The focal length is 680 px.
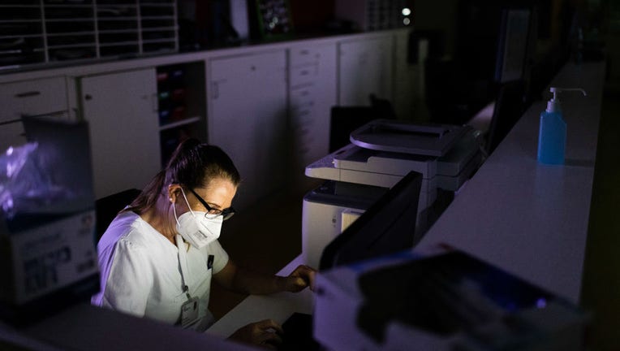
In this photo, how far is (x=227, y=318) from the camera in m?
1.93

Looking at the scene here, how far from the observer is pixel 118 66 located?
3.49 m

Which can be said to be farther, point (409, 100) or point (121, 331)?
point (409, 100)

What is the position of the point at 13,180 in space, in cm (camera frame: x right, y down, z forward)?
(-52, 1, 119)

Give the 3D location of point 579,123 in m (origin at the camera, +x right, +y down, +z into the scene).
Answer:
(1.05, -0.20, 2.65)

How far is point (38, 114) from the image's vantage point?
3062 millimetres

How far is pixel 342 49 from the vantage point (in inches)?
241

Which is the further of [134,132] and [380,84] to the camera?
[380,84]

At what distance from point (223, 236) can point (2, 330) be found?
3.22 m

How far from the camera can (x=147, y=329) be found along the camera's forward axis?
1201 mm

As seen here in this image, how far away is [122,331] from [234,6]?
4.28 m

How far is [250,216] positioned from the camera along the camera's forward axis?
15.8ft

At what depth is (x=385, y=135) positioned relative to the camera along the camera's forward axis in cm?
220

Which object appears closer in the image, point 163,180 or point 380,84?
point 163,180

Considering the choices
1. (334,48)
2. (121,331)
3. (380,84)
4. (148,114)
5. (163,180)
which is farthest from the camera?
(380,84)

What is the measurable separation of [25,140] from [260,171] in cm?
378

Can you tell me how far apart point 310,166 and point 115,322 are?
956 millimetres

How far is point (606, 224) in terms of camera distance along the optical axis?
227 cm

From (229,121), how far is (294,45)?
101cm

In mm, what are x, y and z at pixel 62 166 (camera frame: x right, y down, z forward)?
(-420, -14, 1147)

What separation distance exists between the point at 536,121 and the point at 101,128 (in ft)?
6.86

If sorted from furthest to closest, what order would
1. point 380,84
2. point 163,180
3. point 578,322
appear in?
point 380,84
point 163,180
point 578,322

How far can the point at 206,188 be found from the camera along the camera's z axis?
194 centimetres
